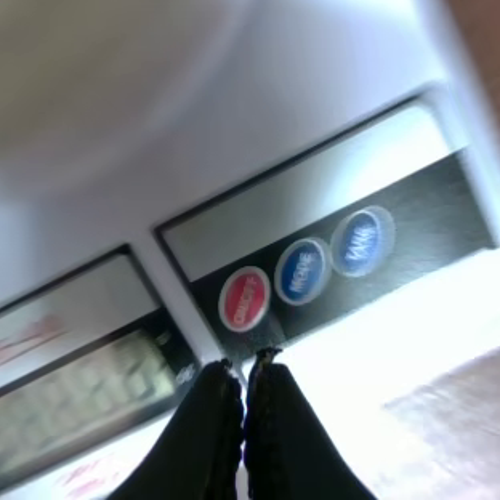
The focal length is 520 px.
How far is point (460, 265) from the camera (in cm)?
12.0
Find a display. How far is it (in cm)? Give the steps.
Pixel: (45, 419)
Opposite edges: (44, 374), (79, 448)
Span in the image = sqrt((79 - 44)^2 + (448 - 374)^2) = 82 px
True span ≈ 2.0 cm
Distance from the camera = focal length * true span / span in the image = 520 * 2.0 / 82 = 12.7 cm
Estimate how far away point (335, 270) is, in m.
0.118
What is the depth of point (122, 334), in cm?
12.0
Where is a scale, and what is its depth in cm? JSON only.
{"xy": [310, 226], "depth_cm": 11.6}
